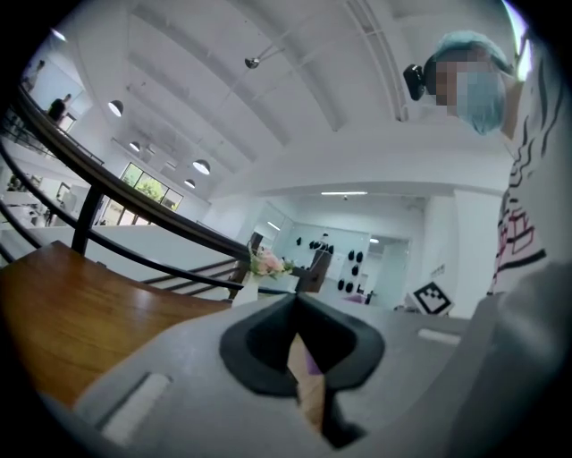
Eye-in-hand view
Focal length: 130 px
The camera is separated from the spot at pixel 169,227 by 0.47 m.
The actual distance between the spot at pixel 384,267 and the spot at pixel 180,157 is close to 8.67 m.
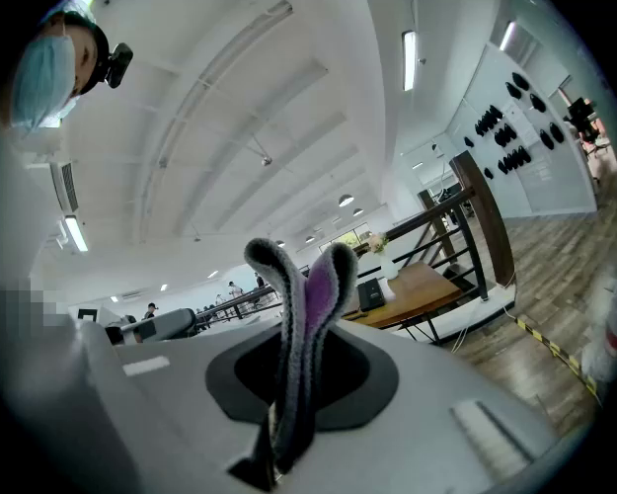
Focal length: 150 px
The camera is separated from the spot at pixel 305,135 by 3.62 m.
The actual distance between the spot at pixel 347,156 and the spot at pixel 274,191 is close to 2.93 m.
